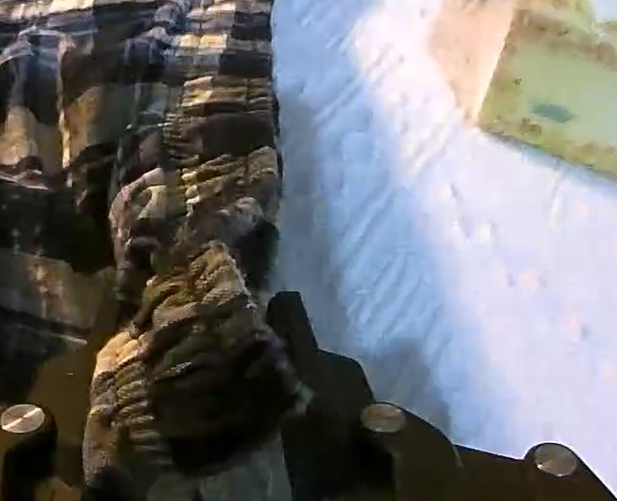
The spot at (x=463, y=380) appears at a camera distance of 140 mm.
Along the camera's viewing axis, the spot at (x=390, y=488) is 75 mm out.
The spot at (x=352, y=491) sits 79 mm from the camera.
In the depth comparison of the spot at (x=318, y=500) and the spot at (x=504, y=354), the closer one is the spot at (x=318, y=500).
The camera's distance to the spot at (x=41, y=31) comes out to 147 mm.
